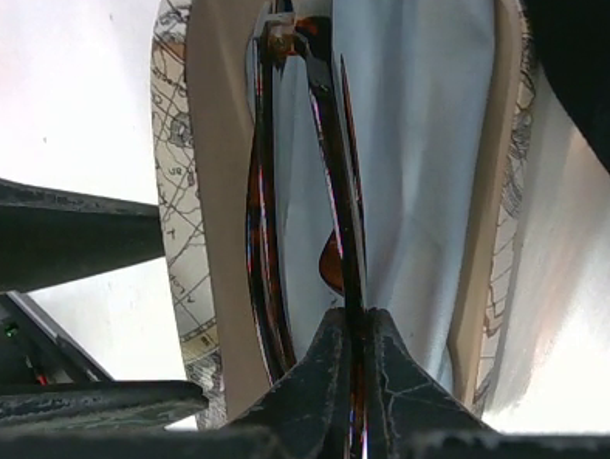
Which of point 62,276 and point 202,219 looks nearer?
point 202,219

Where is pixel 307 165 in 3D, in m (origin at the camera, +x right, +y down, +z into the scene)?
(0.001, -0.014, 0.137)

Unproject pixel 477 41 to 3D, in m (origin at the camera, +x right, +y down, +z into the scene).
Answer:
(0.038, -0.042, 0.131)

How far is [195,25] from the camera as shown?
4.53 inches

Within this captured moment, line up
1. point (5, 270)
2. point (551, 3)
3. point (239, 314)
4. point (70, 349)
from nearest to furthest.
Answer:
point (551, 3)
point (239, 314)
point (5, 270)
point (70, 349)

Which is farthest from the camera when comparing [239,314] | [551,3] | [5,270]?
[5,270]

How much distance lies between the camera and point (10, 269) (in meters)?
0.16

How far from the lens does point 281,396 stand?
0.09 metres

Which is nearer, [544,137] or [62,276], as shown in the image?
[544,137]

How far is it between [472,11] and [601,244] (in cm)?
6.5

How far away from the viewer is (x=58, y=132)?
35.1 cm

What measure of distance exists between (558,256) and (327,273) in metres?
0.06

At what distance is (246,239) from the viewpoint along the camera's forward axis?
138mm

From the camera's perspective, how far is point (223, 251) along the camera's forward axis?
0.14m

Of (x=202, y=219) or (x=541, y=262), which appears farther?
(x=541, y=262)

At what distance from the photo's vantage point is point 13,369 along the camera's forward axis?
0.51m

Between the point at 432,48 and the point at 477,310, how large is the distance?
66 mm

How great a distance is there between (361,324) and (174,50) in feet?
0.21

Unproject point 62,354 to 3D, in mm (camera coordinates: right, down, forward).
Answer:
(-189, 98, 491)

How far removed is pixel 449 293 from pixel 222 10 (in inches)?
3.29

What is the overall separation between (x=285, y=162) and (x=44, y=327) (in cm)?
43.6

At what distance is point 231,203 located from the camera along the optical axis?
0.13m

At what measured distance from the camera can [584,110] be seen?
0.12 m
